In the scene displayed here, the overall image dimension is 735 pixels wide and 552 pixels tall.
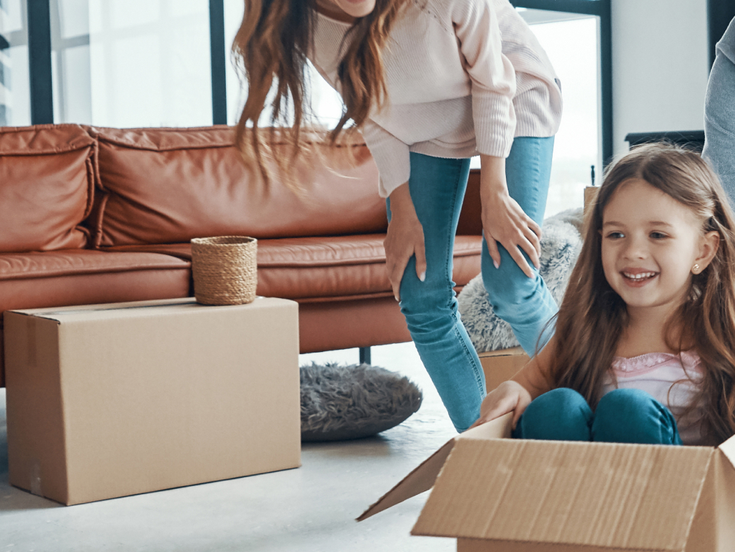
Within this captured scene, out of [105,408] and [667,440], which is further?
[105,408]

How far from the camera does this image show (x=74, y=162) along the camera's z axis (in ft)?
10.4

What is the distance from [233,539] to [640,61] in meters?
4.37

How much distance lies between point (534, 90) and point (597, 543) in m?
1.17

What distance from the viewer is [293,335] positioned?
2.49 meters

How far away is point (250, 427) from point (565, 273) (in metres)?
0.99

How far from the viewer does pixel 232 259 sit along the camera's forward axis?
97.3 inches

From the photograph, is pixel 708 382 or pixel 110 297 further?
pixel 110 297

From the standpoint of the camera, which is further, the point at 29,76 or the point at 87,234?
the point at 29,76

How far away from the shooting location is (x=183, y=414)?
94.1 inches

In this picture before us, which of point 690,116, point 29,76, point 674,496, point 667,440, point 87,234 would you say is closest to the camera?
point 674,496

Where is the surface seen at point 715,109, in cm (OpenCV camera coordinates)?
(46, -22, 157)

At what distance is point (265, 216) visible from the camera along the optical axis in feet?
11.0

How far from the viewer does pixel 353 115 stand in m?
1.86

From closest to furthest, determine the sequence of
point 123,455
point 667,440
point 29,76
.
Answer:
1. point 667,440
2. point 123,455
3. point 29,76

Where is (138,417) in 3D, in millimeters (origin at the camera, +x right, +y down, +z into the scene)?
(-407, 259, 2351)

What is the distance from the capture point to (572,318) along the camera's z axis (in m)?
1.40

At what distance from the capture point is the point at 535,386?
4.55 ft

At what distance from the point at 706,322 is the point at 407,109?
2.43 ft

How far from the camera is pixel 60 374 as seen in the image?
7.46ft

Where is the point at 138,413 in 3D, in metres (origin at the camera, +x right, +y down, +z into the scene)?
(-0.41, 0.25, 2.35)

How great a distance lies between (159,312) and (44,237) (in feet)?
2.63

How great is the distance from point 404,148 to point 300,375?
992 millimetres
